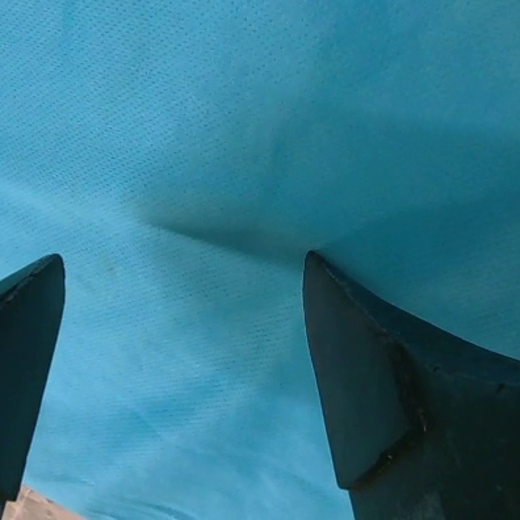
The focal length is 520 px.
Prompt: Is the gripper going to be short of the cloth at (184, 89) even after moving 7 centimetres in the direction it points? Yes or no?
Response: no

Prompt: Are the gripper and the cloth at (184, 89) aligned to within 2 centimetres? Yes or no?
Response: no

